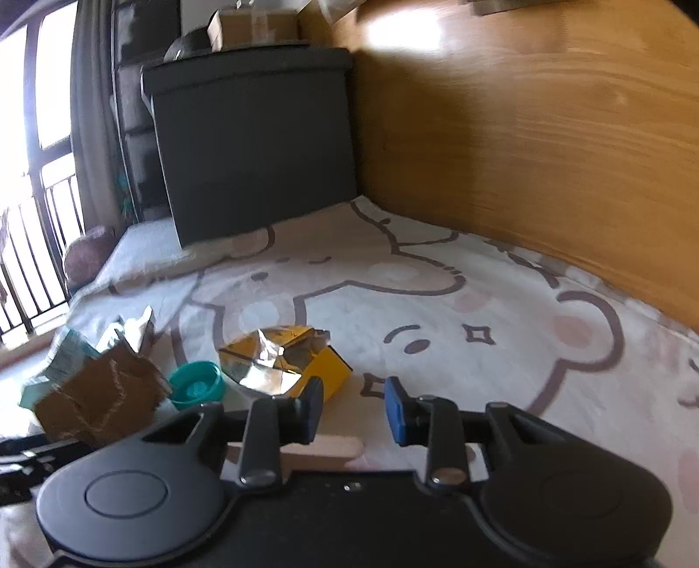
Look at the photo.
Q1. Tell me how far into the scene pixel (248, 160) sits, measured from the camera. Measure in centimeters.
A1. 49 cm

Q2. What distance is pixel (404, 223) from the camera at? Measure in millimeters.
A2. 513 mm

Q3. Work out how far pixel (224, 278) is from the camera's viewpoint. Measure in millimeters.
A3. 435 mm

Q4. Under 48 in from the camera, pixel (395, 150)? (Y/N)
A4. Y

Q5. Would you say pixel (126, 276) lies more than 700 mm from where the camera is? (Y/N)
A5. N

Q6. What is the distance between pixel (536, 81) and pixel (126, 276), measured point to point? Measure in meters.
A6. 0.64 m

